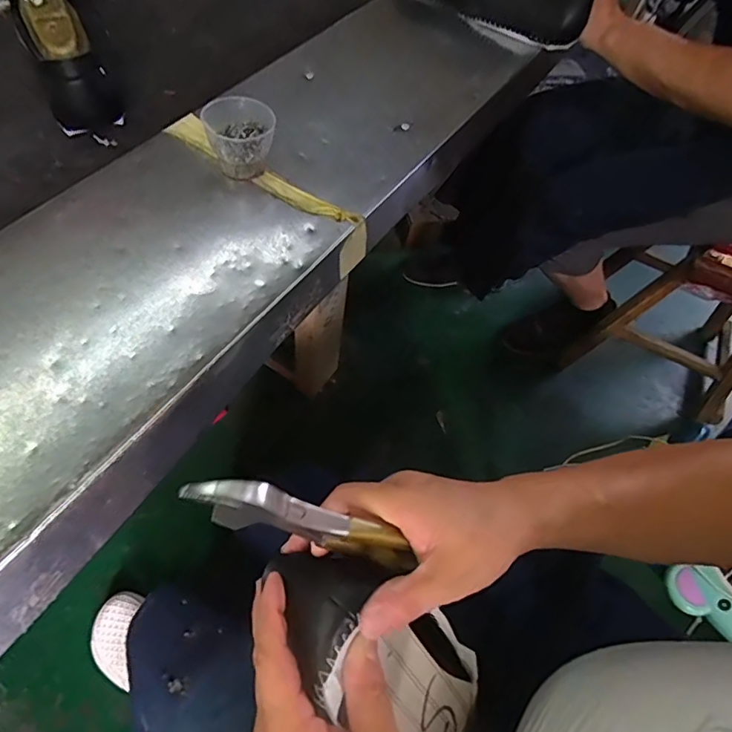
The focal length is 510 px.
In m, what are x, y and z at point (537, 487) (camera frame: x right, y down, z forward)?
(0.114, 0.080, 0.340)

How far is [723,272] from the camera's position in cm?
88.6

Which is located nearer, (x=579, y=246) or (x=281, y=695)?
(x=281, y=695)

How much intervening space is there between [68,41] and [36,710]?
0.968 m

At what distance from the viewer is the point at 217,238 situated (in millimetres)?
450

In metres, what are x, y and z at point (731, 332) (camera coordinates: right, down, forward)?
(0.945, -0.085, 1.330)

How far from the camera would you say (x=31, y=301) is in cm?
39.9

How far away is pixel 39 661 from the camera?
857 mm

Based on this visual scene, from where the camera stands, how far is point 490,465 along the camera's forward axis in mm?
1147

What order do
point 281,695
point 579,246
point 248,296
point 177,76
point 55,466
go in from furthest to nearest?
point 579,246 → point 177,76 → point 248,296 → point 55,466 → point 281,695

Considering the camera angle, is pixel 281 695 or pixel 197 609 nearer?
pixel 281 695

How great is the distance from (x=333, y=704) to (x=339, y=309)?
71.0cm

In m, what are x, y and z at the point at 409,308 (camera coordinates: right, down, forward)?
(0.108, -0.143, 1.279)

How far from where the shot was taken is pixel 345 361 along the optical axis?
3.844 ft

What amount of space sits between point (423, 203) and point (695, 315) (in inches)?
30.39

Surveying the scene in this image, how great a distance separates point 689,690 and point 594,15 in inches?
30.20

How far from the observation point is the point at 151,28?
26.55 inches

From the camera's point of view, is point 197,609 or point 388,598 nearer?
point 388,598

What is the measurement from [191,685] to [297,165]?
1.597 feet

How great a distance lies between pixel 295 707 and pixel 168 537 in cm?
79.7

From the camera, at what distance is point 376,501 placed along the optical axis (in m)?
0.311

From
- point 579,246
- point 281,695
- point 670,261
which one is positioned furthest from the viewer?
point 670,261

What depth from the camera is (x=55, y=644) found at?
0.871 meters
